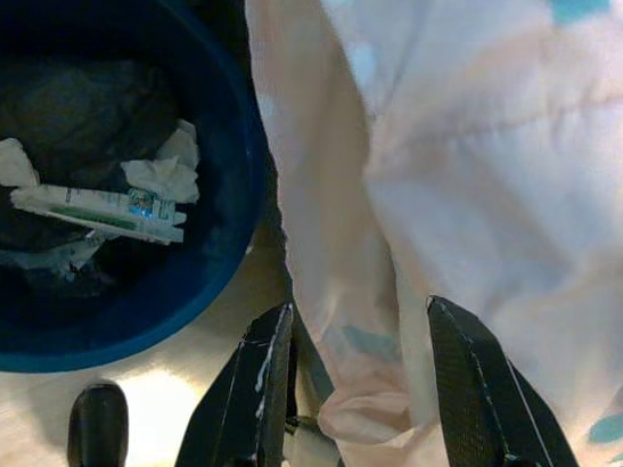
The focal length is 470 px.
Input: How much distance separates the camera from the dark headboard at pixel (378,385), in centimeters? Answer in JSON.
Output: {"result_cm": null}
